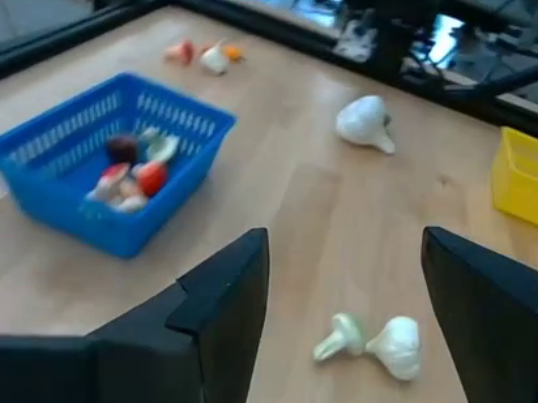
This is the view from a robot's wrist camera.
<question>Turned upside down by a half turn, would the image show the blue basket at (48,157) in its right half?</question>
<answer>yes</answer>
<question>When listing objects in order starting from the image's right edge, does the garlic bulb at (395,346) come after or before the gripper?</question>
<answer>before</answer>
